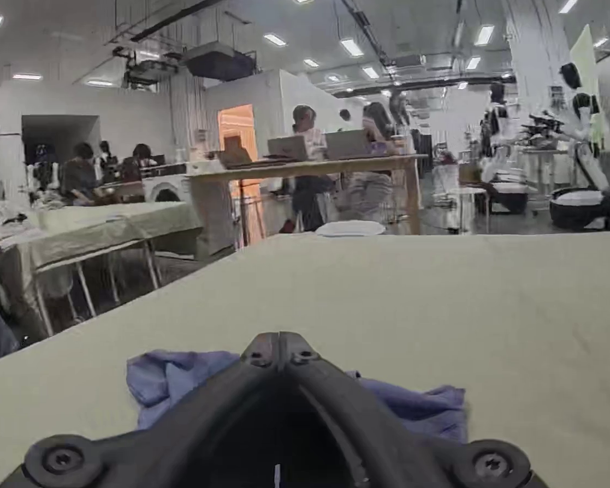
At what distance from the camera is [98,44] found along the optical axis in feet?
17.757

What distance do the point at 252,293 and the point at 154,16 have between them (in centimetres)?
807.0

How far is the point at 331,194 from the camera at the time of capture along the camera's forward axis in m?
2.904

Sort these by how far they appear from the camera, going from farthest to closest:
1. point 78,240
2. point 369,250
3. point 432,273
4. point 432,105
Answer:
point 432,105 > point 78,240 > point 369,250 > point 432,273

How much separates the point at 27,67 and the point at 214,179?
641.9 cm

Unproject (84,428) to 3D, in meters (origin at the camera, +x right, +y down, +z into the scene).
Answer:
(-0.256, 0.237, 0.274)

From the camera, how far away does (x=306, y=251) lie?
996 millimetres

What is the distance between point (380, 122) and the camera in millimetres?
2322

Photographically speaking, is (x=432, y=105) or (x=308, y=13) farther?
(x=432, y=105)

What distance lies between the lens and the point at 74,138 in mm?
5401

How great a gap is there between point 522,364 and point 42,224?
1.685 metres

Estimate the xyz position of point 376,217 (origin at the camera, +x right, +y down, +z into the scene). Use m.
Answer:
(0.597, -0.212, 2.546)

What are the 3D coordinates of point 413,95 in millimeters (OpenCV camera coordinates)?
(3139, -4080, 7764)

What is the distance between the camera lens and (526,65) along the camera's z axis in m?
4.025

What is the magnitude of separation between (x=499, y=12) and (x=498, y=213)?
5734 mm

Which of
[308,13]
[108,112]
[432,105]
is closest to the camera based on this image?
[108,112]

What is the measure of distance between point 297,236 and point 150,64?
7027 mm

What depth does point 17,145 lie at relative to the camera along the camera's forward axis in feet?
12.603

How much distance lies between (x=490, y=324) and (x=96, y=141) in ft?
24.456

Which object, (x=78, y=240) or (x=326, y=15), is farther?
(x=326, y=15)

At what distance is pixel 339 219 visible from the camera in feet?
8.447

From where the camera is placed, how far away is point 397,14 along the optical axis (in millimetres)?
6742
